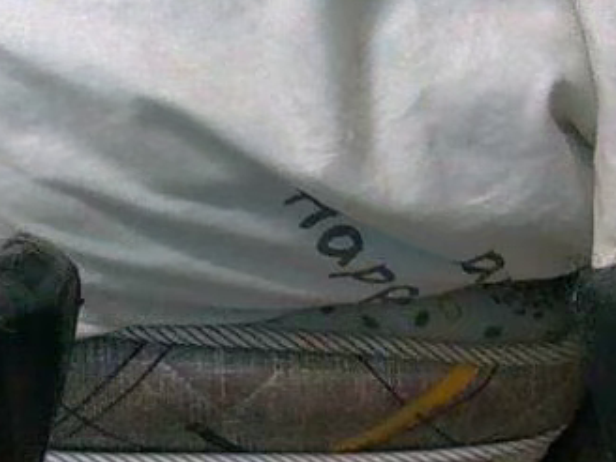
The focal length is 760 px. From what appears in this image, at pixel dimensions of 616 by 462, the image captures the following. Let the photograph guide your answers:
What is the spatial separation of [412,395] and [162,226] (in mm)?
147

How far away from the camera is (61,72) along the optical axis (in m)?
0.234

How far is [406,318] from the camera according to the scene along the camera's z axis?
1.090ft

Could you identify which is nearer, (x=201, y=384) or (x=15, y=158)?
(x=15, y=158)

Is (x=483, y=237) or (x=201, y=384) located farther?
(x=201, y=384)

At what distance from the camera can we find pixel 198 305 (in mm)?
286

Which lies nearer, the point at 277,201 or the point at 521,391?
the point at 277,201

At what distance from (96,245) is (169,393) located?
8.6 cm

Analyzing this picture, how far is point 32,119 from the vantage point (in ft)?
0.789

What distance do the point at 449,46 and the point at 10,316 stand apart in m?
0.187

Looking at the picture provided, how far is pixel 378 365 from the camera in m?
0.327

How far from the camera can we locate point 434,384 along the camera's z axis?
33.8cm

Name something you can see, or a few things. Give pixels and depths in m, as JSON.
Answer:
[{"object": "pillow", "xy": [303, 47], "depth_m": 0.231}]

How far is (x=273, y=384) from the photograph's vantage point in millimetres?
322

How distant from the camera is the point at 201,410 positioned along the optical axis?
32.3 cm

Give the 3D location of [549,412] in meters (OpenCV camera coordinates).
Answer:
(0.114, 0.086, 0.367)

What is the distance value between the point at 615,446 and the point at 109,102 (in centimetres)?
18.3

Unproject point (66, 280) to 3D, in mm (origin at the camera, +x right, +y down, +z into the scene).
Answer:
(-30, 6, 95)
